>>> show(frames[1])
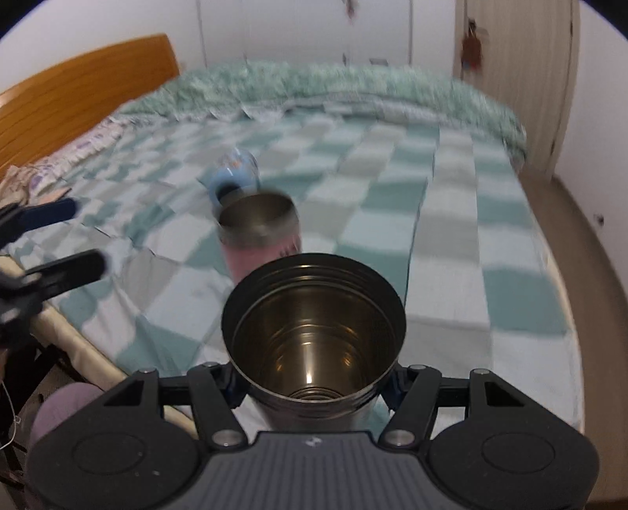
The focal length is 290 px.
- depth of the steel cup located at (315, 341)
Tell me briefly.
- 13.5 cm.
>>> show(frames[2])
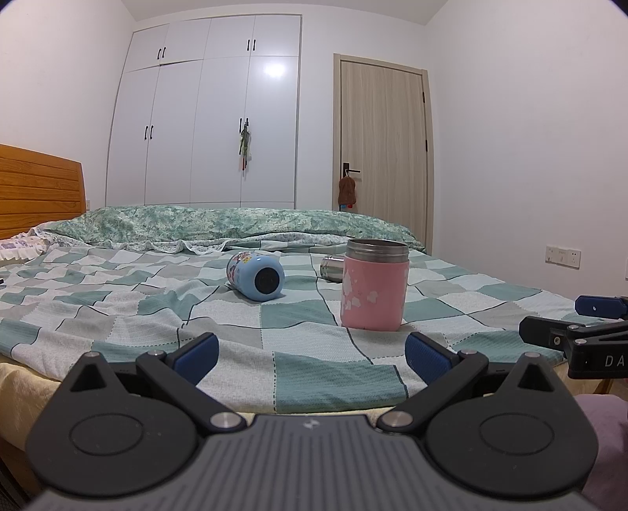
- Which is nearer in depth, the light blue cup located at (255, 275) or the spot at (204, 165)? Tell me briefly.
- The light blue cup located at (255, 275) sits closer.
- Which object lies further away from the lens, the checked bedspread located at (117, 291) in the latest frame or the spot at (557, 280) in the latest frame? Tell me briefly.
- The spot at (557, 280) in the latest frame is further away.
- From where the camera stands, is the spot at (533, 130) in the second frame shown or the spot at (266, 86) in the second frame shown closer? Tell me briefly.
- That's the spot at (533, 130) in the second frame shown.
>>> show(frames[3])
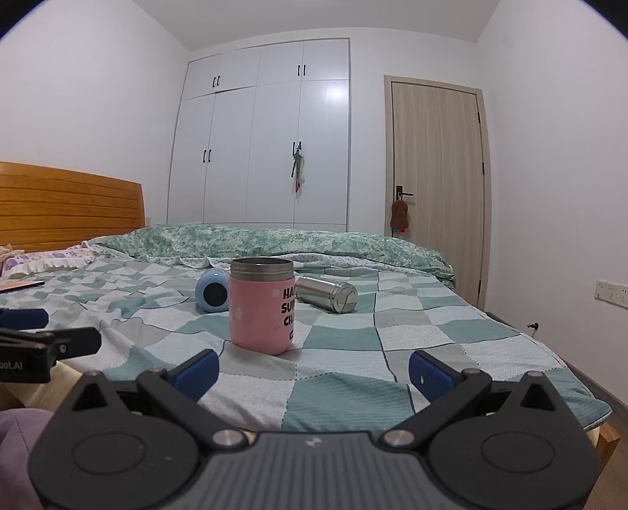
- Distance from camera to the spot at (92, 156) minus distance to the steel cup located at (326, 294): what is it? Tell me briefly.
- It's 87.9 cm farther away.
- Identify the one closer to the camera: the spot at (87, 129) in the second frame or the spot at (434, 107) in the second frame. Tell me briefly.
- The spot at (87, 129) in the second frame, I think.
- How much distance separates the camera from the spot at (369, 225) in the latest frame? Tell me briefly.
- 224.2 cm, roughly.
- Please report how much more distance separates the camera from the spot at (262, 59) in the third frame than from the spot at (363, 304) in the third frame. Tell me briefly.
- 153.3 cm, approximately.
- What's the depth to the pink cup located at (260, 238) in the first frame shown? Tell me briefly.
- Looks like 24.2 cm.
